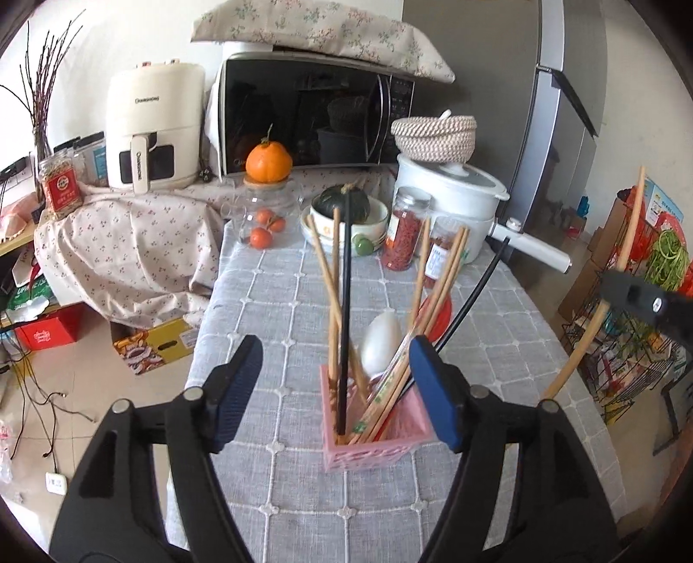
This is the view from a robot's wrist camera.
Comparing how far the point at (x=294, y=168) and the white plastic spoon at pixel (x=380, y=342) are from the camera, the nearer is the white plastic spoon at pixel (x=380, y=342).
In terms of distance to the camera, between the point at (x=526, y=119) and the small pink plastic lattice basket at pixel (x=373, y=446) the larger belongs to the point at (x=526, y=119).
The distance from the camera to the grey checked tablecloth at pixel (x=269, y=303) comes out to 15.0 in.
The 3D distance between the white plastic spoon at pixel (x=380, y=342) and the small pink plastic lattice basket at pixel (x=373, y=446) comes to 3.2 in.
In this image, the depth of the point at (x=526, y=145) is roughly 18.4 in.
The distance from the camera to the point at (x=369, y=198) is 20.8 in.
The point at (x=243, y=365) is at a depth of 3.6 in.
Between the point at (x=208, y=297) and the point at (x=257, y=455), the greater distance from the camera belongs to the point at (x=208, y=297).
